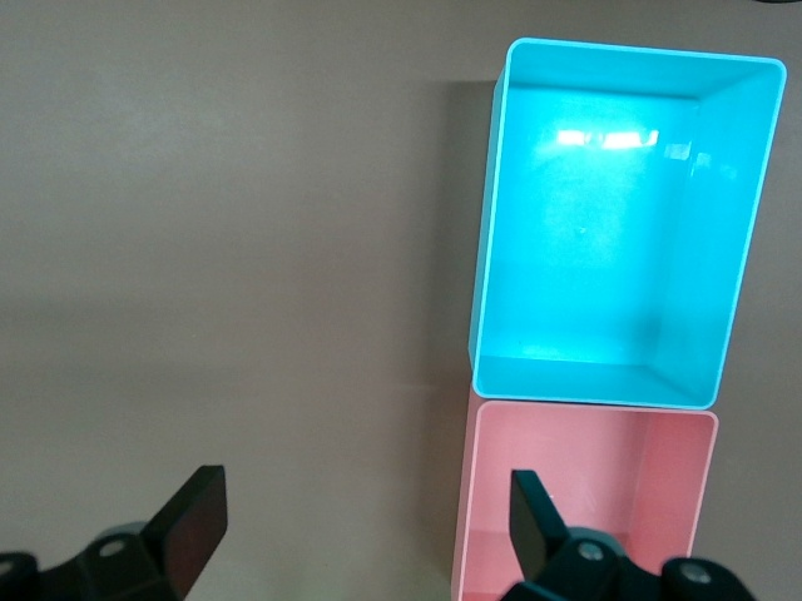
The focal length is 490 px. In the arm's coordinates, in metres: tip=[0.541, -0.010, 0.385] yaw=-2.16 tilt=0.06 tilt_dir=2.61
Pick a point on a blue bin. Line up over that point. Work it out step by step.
Blue bin: pixel (483, 288)
Where the gripper would land: (389, 295)
Error right in the image ≈ 0.087 m
Error up in the image ≈ 0.021 m
Image right, in the arm's axes = (cos(yaw), sin(yaw)) = (cos(-2.16), sin(-2.16)) = (-0.556, -0.831)
Image up, in the arm's axes = (-sin(yaw), cos(yaw)) = (0.831, -0.556)
Move = error right × image right + error up × image up = 0.087 × (-0.556, -0.831) + 0.021 × (0.831, -0.556) = (-0.031, -0.084) m
Goal = tip + move = (0.541, -0.010) + (-0.031, -0.084) = (0.510, -0.094) m
Distance to move = √((-0.031)² + (-0.084)²) = 0.090 m
Already lined up (within 0.02 m)? 0.090 ≥ 0.02, so no
